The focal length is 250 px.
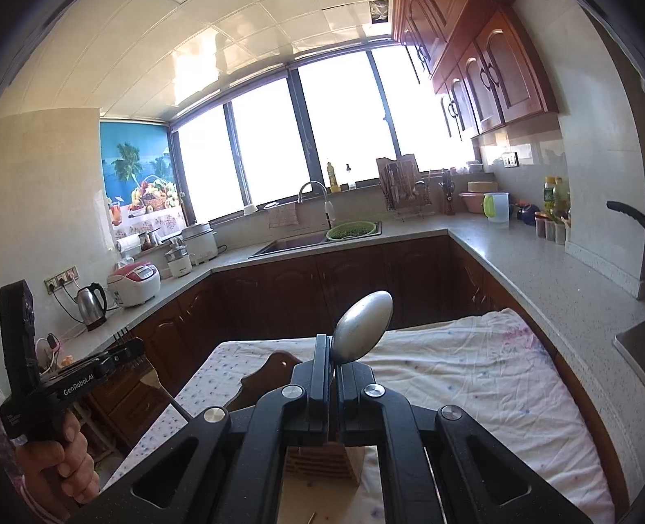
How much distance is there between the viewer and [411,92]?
5.086 feet

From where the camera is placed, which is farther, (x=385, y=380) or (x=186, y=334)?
(x=186, y=334)

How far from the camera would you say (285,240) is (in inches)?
71.53

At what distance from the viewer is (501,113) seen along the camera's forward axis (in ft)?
2.225

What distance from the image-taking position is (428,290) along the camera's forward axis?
1.245 metres

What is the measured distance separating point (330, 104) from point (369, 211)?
0.949 m

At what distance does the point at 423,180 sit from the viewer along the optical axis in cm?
141.6

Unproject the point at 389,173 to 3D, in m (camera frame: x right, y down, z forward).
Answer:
(0.408, -0.544, 1.444)

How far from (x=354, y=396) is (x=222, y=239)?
2.203 metres

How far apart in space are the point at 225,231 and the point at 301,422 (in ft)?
7.163

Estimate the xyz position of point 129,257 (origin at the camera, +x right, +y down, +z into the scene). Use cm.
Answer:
(-135.9, -5.6, 139.6)

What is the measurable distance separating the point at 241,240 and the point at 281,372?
1908 millimetres

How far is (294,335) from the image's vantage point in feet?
5.014

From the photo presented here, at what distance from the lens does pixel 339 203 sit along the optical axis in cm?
173.8

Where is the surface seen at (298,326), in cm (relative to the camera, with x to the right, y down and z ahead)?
(-14.7, 39.5, 150.2)

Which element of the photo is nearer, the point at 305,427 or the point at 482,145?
the point at 305,427

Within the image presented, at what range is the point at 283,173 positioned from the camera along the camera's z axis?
1989 millimetres

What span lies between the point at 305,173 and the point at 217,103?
3.705 feet

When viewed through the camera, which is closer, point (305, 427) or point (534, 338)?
point (305, 427)

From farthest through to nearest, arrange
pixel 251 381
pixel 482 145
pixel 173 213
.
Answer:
pixel 173 213 > pixel 482 145 > pixel 251 381

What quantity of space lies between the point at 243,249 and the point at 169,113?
1.659 m

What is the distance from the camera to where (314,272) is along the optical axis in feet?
4.481

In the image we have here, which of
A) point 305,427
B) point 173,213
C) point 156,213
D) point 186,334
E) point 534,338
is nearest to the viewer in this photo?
point 305,427
